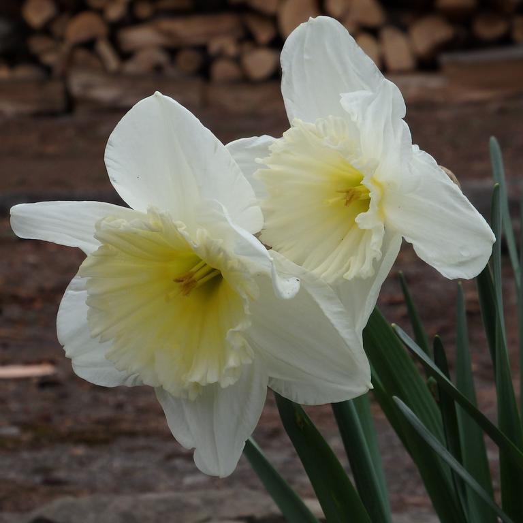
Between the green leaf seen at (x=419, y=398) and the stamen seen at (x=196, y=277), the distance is 111 mm.
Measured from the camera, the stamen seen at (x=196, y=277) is 321 mm away.
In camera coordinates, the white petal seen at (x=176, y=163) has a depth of 320 mm.
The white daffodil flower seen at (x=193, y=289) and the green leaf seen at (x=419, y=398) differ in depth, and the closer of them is the white daffodil flower.
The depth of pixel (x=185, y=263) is 330 mm.
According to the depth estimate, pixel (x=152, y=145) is 323 mm from the camera.
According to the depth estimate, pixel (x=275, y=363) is 323 mm from the camera.
